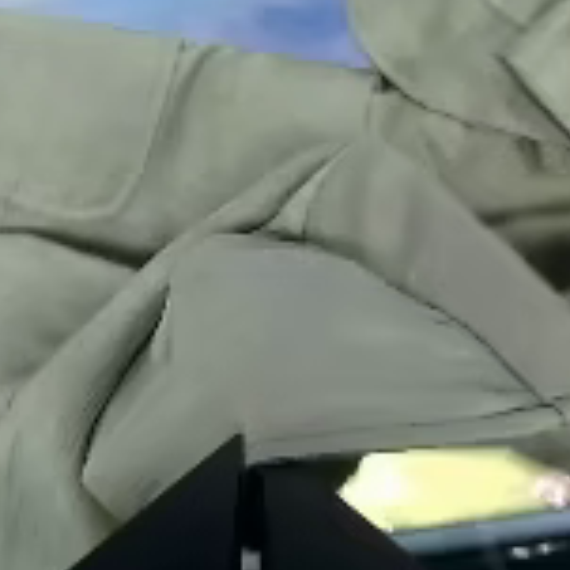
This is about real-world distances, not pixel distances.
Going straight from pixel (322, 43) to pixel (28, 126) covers 14.0 cm.
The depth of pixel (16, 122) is 39.2 cm.
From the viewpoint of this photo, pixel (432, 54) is 43.0 cm away.
